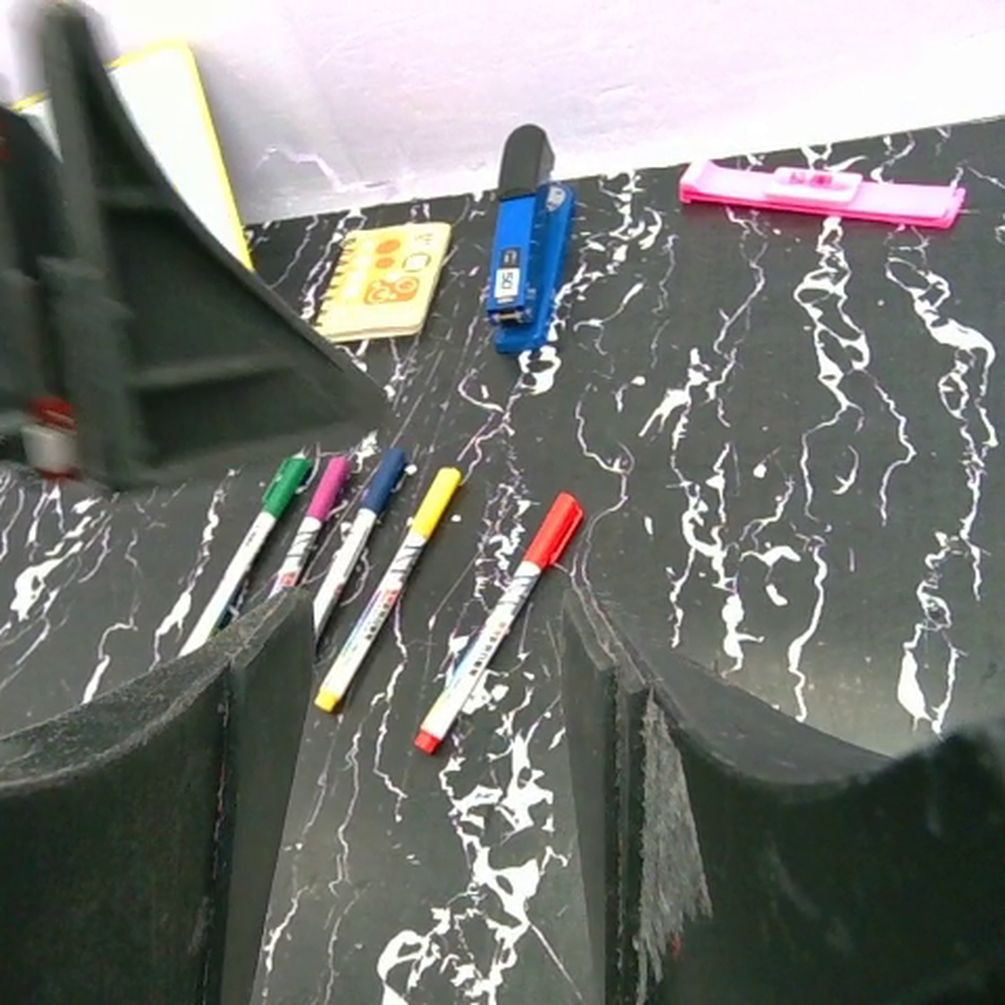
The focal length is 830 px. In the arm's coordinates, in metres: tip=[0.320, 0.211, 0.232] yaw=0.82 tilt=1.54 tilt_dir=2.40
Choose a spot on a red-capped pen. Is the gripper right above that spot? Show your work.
Red-capped pen: pixel (555, 532)
Where the gripper would land: (646, 881)
Gap right in the picture ≈ -0.019 m
Gap up in the picture ≈ 0.158 m
Picture right, in the arm's axes = (cos(yaw), sin(yaw)) = (cos(0.82), sin(0.82)) = (0.682, 0.731)
Picture up, in the arm's axes = (-sin(yaw), cos(yaw)) = (-0.731, 0.682)
Move = gap right × picture right + gap up × picture up = -0.019 × (0.682, 0.731) + 0.158 × (-0.731, 0.682) = (-0.128, 0.094) m
Goal = tip + move = (0.320, 0.211) + (-0.128, 0.094) = (0.192, 0.305) m
Distance to move = √((-0.128)² + 0.094²) = 0.159 m
Lined up (within 0.02 m)? 0.159 ≥ 0.02, so no
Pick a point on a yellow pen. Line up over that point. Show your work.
Yellow pen: pixel (444, 486)
Where the gripper would land: (646, 881)
Gap right in the picture ≈ -0.076 m
Gap up in the picture ≈ 0.202 m
Picture right, in the arm's axes = (cos(yaw), sin(yaw)) = (cos(0.82), sin(0.82)) = (0.682, 0.731)
Picture up, in the arm's axes = (-sin(yaw), cos(yaw)) = (-0.731, 0.682)
Move = gap right × picture right + gap up × picture up = -0.076 × (0.682, 0.731) + 0.202 × (-0.731, 0.682) = (-0.199, 0.082) m
Goal = tip + move = (0.320, 0.211) + (-0.199, 0.082) = (0.121, 0.293) m
Distance to move = √((-0.199)² + 0.082²) = 0.215 m
Lined up to begin with (within 0.02 m)? 0.215 ≥ 0.02, so no
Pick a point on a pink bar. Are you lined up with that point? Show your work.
Pink bar: pixel (830, 193)
Where the gripper would land: (646, 881)
Gap right in the picture ≈ 0.161 m
Gap up in the picture ≈ 0.351 m
Picture right, in the arm's axes = (cos(yaw), sin(yaw)) = (cos(0.82), sin(0.82)) = (0.682, 0.731)
Picture up, in the arm's axes = (-sin(yaw), cos(yaw)) = (-0.731, 0.682)
Move = gap right × picture right + gap up × picture up = 0.161 × (0.682, 0.731) + 0.351 × (-0.731, 0.682) = (-0.147, 0.357) m
Goal = tip + move = (0.320, 0.211) + (-0.147, 0.357) = (0.173, 0.568) m
Distance to move = √((-0.147)² + 0.357²) = 0.386 m
Lined up (within 0.02 m)? 0.386 ≥ 0.02, so no
